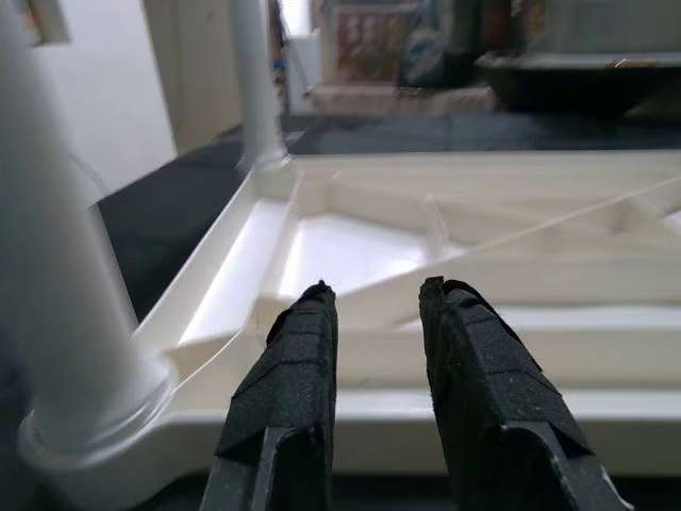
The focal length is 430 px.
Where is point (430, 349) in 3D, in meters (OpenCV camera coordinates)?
(0.020, 0.021, 0.092)

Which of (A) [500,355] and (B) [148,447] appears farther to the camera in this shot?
(B) [148,447]

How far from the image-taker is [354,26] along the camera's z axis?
1036 millimetres

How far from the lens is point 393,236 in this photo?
319 mm

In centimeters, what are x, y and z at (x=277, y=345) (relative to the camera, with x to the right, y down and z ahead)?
(-1.1, 1.6, 7.5)

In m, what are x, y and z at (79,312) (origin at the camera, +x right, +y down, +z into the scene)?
(-0.087, 0.020, 0.142)

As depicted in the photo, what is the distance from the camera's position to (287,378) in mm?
68

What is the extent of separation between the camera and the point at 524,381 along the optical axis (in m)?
0.065

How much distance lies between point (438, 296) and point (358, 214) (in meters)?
0.266

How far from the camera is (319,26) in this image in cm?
104.9

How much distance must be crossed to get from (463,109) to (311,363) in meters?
0.937

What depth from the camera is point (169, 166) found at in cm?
57.1

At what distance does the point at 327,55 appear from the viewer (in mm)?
1074

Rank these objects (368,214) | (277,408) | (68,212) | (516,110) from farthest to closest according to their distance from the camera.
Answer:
(516,110), (368,214), (68,212), (277,408)

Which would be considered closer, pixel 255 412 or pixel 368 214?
pixel 255 412

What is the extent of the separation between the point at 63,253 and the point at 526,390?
13.9cm

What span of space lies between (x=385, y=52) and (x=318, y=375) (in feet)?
3.649

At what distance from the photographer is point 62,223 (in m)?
0.136

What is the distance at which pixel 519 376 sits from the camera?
0.066 metres

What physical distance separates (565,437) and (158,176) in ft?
1.811

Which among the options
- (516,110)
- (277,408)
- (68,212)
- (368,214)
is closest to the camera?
(277,408)

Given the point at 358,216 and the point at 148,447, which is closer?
the point at 148,447

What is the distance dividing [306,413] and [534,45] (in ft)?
3.032
